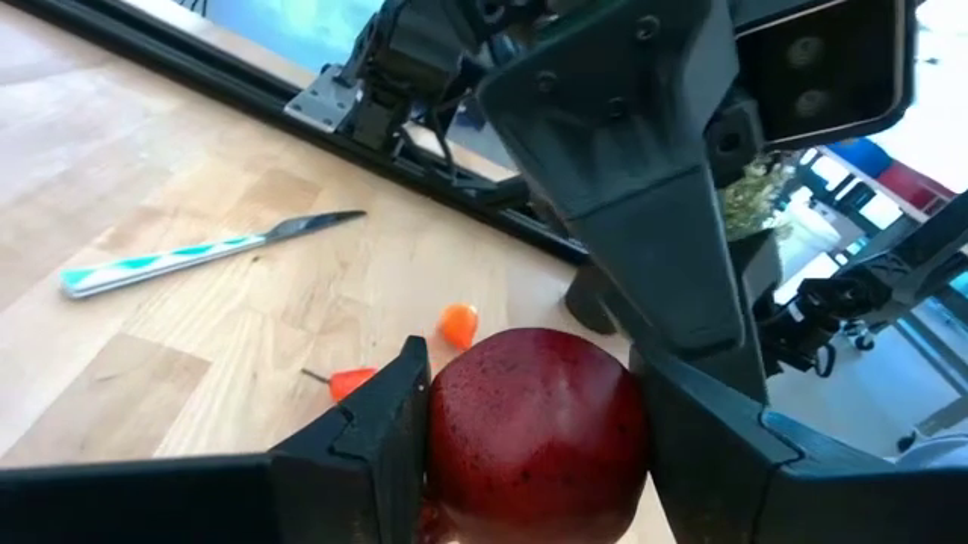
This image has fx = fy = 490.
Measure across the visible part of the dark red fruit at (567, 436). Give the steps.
Actual span ≈ 3.9 cm
Endpoints: (430, 436), (645, 436)
Span in pixels = 645 - 430 = 215 px
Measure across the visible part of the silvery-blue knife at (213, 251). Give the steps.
Actual span ≈ 19.3 cm
Endpoints: (62, 286), (341, 223)
Span in pixels = sqrt((341 - 62)^2 + (286 - 223)^2) = 286 px
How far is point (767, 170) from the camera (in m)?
0.38
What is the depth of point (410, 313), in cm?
37.4
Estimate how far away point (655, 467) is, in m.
0.09
